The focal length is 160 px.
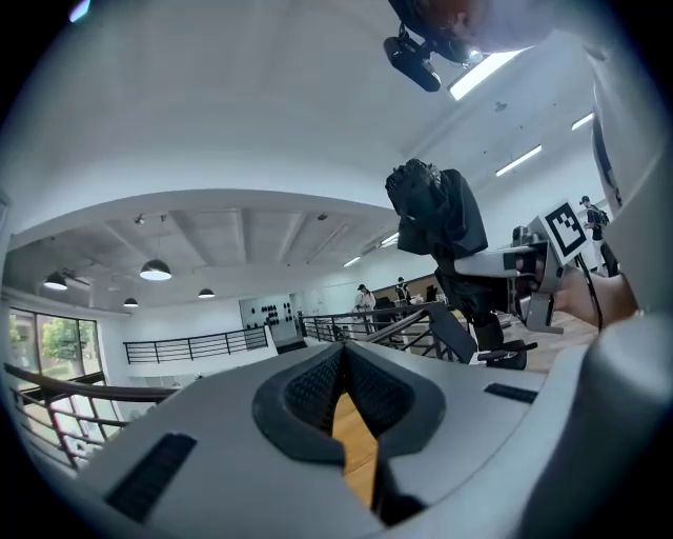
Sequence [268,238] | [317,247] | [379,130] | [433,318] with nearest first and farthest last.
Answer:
1. [433,318]
2. [379,130]
3. [268,238]
4. [317,247]

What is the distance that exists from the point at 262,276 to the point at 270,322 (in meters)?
2.645

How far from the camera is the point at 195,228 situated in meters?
2.918

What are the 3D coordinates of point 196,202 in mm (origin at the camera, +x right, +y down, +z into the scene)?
(-1018, -459, 873)

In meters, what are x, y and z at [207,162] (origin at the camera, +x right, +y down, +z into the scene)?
(-0.979, -0.783, 0.869)

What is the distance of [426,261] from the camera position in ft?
17.172

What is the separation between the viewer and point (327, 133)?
174.4 centimetres

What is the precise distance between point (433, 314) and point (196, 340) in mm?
7191

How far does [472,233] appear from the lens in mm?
133

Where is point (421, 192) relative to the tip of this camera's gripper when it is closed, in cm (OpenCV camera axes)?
(9.1, -14.1, 5.4)

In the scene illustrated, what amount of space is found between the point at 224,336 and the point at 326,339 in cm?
403.8

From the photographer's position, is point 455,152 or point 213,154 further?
point 455,152

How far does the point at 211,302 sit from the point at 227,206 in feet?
19.956

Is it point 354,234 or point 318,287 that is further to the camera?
point 318,287

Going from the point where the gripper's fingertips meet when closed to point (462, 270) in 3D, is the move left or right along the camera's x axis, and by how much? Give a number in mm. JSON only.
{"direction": "right", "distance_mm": 142}

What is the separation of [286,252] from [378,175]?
14.413 feet

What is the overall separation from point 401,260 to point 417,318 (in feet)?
16.172

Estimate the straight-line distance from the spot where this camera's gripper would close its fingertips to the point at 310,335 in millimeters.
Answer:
6767

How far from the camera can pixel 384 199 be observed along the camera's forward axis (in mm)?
1729

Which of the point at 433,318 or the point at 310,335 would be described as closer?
the point at 433,318

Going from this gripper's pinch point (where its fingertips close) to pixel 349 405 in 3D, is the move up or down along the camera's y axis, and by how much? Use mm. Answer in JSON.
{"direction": "down", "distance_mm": 680}

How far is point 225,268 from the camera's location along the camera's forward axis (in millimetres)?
5258

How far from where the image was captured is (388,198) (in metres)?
1.794

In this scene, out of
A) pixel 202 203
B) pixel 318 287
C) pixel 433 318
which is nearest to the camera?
pixel 202 203

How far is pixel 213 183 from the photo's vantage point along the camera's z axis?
0.854m

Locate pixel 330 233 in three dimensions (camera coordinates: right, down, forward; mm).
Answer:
(-211, -1053, 4966)

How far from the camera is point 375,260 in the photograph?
22.522 ft
